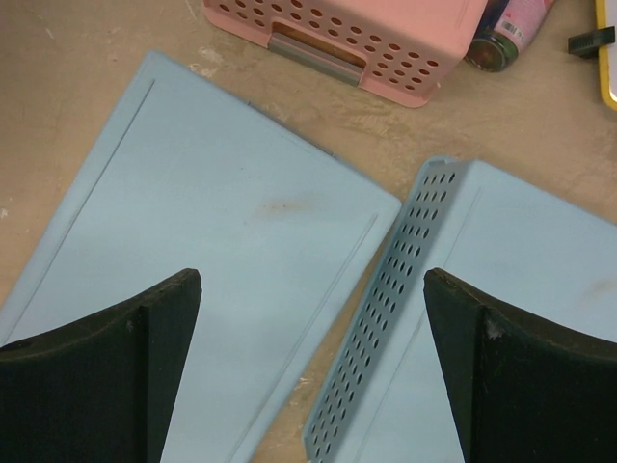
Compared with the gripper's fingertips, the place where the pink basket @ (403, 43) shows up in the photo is higher.
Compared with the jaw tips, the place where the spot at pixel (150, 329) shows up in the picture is lower.
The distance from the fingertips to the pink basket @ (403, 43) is 19.1 centimetres.
